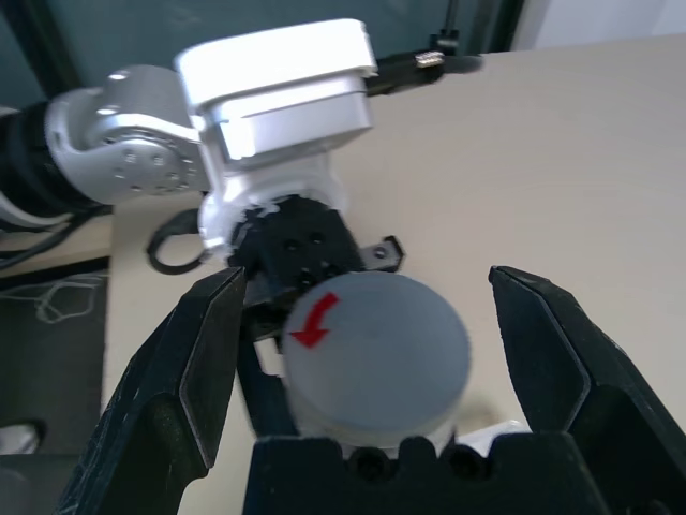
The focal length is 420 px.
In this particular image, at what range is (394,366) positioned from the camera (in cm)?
10.9

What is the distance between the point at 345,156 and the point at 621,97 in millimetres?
495

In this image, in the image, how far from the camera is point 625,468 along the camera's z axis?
7.3 cm

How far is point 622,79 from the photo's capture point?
0.73m

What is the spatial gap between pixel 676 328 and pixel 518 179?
0.748 ft

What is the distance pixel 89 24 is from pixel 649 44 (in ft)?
4.59

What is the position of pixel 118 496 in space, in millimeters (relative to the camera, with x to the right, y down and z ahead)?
(-33, 36, 62)

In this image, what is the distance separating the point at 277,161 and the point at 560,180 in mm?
467

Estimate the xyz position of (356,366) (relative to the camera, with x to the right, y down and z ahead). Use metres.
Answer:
(0.005, 0.028, 0.109)

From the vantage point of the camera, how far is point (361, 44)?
0.12 meters

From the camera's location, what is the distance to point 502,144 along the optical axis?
567mm

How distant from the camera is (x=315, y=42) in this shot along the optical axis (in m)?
0.12

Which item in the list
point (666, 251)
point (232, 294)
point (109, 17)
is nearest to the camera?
point (232, 294)

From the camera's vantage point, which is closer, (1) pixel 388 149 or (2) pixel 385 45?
(1) pixel 388 149

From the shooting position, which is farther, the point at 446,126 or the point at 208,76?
the point at 446,126

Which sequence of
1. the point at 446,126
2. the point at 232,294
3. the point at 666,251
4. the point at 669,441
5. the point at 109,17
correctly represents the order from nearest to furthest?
the point at 669,441 → the point at 232,294 → the point at 666,251 → the point at 446,126 → the point at 109,17

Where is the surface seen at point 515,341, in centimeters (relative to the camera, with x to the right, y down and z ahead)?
(4.5, 2.2, 10.7)

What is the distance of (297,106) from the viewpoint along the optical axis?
0.13m

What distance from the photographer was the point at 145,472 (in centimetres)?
7.0

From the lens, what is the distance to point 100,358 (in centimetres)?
105.1

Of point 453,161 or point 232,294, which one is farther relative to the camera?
point 453,161

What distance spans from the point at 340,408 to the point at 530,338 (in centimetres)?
4.8
